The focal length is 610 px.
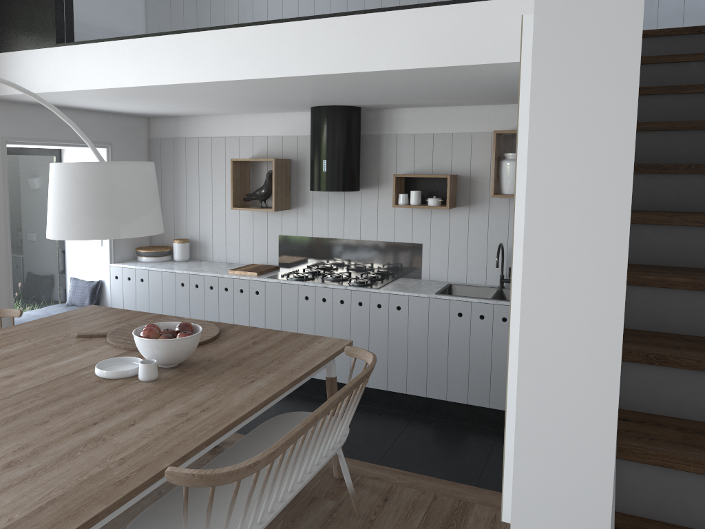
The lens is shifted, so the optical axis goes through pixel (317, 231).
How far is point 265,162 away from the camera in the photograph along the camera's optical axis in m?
5.56

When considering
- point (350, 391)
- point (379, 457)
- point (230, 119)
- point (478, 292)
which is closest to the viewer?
point (350, 391)

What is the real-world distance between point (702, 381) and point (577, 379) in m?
0.93

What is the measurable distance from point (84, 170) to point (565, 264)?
1759 millimetres

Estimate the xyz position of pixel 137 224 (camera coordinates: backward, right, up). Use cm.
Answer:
(-232, -69, 3)

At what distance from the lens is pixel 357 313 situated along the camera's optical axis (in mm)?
4678

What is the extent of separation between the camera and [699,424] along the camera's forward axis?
1756 mm

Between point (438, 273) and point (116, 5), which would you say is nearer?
point (116, 5)

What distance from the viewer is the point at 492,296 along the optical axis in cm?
436

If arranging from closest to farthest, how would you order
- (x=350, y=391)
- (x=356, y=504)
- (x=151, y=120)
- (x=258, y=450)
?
(x=350, y=391)
(x=258, y=450)
(x=356, y=504)
(x=151, y=120)

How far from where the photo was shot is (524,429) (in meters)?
1.17

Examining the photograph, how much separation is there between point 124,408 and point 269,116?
363 centimetres

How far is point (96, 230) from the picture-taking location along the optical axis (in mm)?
2246

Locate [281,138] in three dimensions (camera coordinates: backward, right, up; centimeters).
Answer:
(-546, -32, 84)

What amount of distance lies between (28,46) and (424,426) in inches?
148

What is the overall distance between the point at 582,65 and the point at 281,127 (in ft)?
14.8

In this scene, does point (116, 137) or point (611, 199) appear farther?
point (116, 137)

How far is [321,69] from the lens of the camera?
3185 millimetres

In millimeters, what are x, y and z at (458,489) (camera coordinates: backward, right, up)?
(-3177, 743, -1344)

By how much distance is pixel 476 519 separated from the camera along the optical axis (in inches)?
114

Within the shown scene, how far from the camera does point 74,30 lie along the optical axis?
13.1ft

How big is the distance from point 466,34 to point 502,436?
106 inches

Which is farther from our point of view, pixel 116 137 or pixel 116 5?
pixel 116 137
